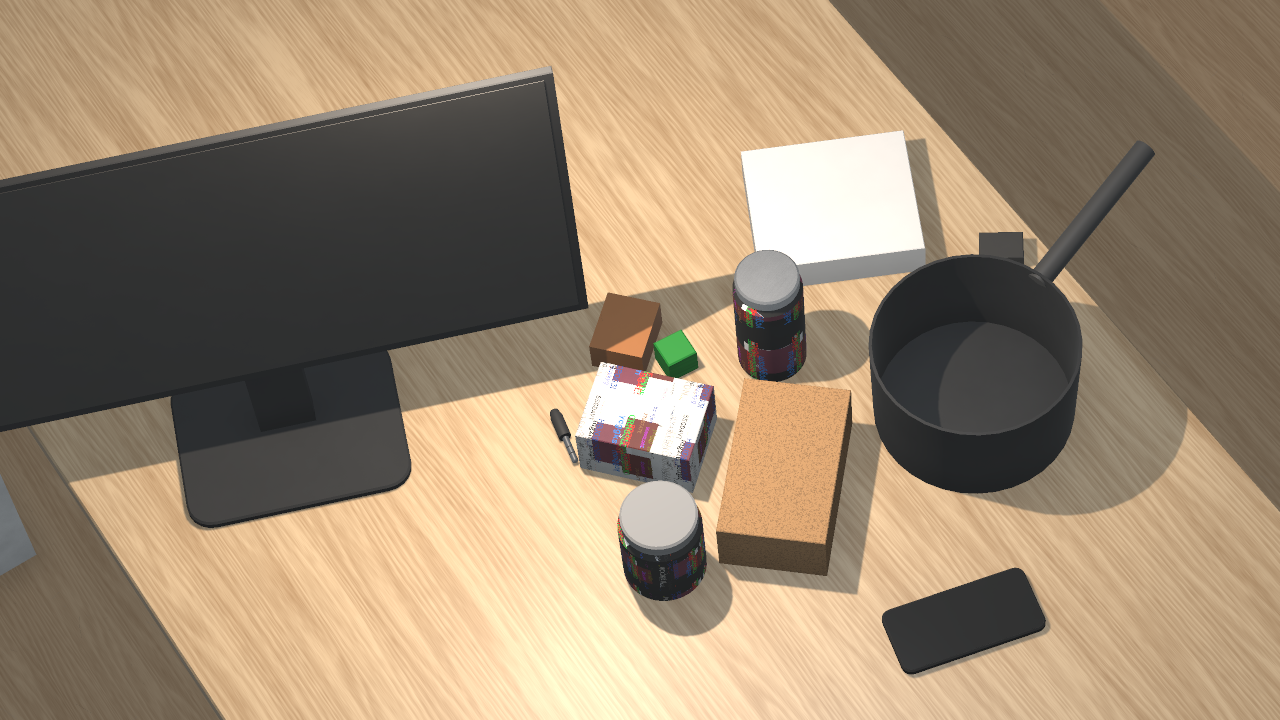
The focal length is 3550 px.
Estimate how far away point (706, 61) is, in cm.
366.1
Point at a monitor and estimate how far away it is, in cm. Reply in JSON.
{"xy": [286, 282], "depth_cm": 322.9}
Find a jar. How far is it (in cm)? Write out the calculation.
Position in the image: (662, 541)
Endpoints: (653, 481), (671, 599)
Size in pixels = sqrt((671 - 653)^2 + (599 - 481)^2) = 119 px
Real size: about 11.7 cm
Depth = focal length * real size / size in pixels = 3550 * 11.7 / 119 = 349.0 cm
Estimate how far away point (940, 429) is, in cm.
327.9
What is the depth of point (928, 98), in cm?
473.8
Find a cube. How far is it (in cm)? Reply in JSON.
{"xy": [675, 355], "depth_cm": 344.0}
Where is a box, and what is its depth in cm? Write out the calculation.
Position in the image: (836, 206)
Endpoints: (750, 221), (915, 200)
Size in pixels = sqrt((915 - 750)^2 + (221 - 200)^2) = 166 px
Real size: about 16.4 cm
Depth = focal length * real size / size in pixels = 3550 * 16.4 / 166 = 350.7 cm
